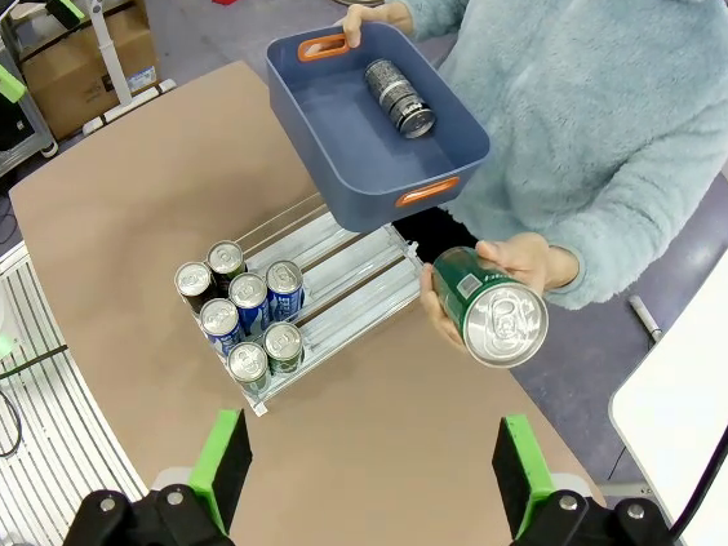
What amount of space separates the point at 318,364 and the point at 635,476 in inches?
67.23

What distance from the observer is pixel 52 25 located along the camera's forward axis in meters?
1.592

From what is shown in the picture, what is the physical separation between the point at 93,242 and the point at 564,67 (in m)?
0.817

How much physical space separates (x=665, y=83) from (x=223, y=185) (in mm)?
737

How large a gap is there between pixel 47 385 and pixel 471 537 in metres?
0.837

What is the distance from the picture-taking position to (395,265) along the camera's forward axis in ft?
2.654

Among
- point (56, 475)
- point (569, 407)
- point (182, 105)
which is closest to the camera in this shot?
point (56, 475)

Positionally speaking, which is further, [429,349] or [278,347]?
[429,349]

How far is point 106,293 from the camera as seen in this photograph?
0.717m

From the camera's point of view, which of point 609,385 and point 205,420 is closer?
point 205,420

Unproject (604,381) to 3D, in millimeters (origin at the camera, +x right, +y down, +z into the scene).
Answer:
(1044, 460, 1789)

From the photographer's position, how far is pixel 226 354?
663 mm

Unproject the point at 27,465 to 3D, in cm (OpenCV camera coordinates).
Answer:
(-66.5, 37.0, 68.7)

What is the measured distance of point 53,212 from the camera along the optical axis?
0.758 m

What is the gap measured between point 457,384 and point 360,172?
0.387 m

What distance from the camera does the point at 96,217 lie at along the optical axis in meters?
0.767

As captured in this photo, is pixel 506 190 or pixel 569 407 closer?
pixel 506 190

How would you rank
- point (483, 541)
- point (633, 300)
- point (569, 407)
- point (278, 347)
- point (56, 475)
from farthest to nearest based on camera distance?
point (633, 300) > point (569, 407) > point (56, 475) > point (483, 541) > point (278, 347)

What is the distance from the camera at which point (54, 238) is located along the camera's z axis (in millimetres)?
739

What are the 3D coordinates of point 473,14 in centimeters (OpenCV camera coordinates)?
(16.8, -40.2, 63.2)

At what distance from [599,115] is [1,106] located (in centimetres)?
209.4

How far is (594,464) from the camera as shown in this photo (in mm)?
1648

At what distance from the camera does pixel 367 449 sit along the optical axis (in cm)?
68.4
